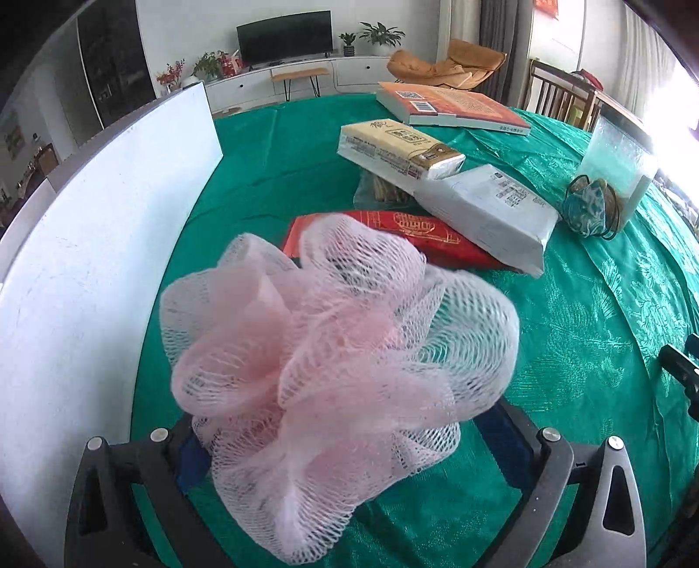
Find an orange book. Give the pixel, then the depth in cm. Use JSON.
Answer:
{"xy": [454, 107], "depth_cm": 27.1}

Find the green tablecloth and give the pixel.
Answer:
(589, 331)

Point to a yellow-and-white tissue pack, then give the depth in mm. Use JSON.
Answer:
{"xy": [397, 148], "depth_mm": 140}

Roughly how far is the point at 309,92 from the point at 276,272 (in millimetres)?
2659

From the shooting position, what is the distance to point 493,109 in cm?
28.7

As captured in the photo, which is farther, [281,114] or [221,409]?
[281,114]

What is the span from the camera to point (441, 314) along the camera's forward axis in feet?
0.239

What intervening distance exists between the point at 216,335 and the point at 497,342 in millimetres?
80

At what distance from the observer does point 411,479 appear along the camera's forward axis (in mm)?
89

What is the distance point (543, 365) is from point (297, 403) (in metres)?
0.124

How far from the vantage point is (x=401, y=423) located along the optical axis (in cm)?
6.3

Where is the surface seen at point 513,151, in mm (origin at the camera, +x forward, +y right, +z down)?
(244, 192, -177)

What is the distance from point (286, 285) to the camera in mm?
73

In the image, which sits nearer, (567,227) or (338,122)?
(567,227)

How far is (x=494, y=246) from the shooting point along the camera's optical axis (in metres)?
0.124

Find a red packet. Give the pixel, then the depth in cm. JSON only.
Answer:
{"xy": [419, 231], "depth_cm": 13.0}

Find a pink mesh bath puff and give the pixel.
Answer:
(336,372)

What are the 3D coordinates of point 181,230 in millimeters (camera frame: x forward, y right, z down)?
(178, -137, -56)

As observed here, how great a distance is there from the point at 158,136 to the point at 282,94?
2537 millimetres

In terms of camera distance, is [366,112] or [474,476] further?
[366,112]

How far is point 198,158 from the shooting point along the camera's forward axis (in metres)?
0.195

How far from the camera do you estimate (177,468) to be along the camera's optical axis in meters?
0.056

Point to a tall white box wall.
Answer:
(109, 244)
